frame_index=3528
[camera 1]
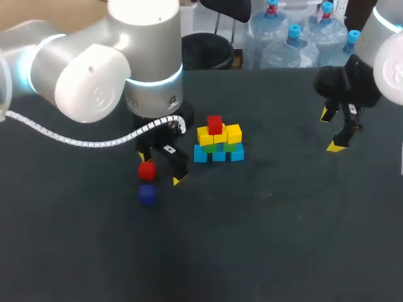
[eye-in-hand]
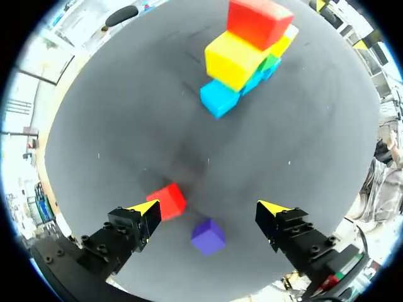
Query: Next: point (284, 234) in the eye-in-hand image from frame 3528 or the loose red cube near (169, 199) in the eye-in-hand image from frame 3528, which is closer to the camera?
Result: Point (284, 234) in the eye-in-hand image from frame 3528.
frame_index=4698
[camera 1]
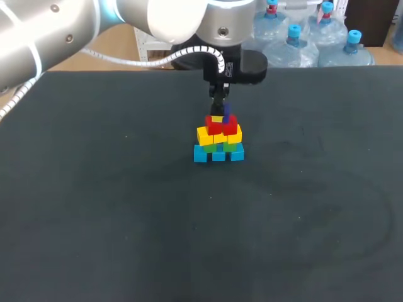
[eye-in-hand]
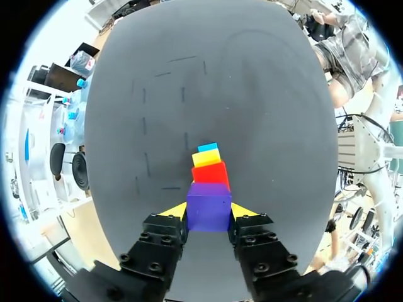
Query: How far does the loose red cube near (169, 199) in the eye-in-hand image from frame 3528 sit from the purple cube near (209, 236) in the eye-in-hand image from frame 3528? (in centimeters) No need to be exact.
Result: Around 6 cm.
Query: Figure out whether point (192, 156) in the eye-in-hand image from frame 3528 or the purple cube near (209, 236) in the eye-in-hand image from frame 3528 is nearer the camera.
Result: The purple cube near (209, 236) in the eye-in-hand image from frame 3528.
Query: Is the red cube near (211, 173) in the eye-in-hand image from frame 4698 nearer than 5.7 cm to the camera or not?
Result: No.
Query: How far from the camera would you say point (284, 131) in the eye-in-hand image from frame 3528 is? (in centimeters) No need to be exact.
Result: Around 15 cm.
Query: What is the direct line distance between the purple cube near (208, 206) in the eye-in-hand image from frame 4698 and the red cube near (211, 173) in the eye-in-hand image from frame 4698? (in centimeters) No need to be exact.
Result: Around 5 cm.
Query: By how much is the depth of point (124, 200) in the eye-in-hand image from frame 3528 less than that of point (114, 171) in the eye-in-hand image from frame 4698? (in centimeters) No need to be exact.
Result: 9 cm.
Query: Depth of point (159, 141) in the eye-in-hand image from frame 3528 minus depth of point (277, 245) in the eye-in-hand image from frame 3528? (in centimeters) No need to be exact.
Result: Around 10 cm.
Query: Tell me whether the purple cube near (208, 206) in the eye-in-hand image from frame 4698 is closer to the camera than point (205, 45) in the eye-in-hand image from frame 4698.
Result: Yes.
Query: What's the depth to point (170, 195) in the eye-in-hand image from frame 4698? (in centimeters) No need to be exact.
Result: Around 24 cm.
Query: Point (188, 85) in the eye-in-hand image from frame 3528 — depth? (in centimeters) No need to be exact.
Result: Around 15 cm.
